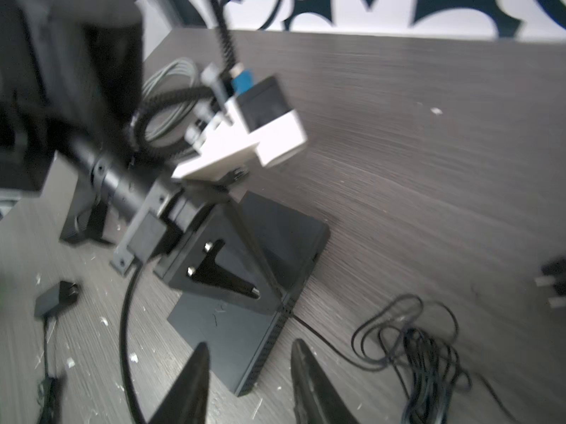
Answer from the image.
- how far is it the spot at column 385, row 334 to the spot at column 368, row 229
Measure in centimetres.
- ~8.7 cm.
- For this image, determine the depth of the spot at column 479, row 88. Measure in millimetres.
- ~286 mm.
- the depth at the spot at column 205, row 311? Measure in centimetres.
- ~22.8 cm.
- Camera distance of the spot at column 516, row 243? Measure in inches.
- ~8.3 in.
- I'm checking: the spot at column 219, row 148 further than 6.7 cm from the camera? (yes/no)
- Yes.
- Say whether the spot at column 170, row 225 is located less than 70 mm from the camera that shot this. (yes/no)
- No.
